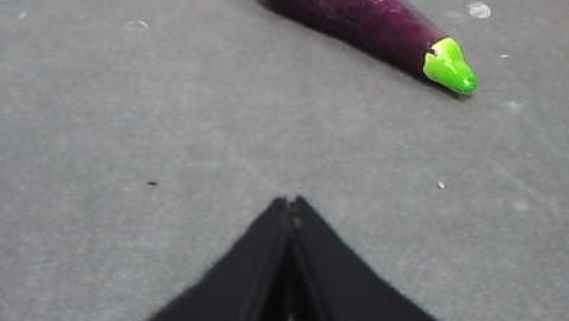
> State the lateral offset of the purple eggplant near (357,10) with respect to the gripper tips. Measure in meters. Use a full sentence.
Lining my fingers up with the purple eggplant near (357,10) takes a sideways move of 0.04 meters to the right.
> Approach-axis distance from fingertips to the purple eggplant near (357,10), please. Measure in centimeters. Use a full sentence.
Depth-wise, along the approach, the purple eggplant near (357,10) lies in front of the fingers by 28 centimeters.
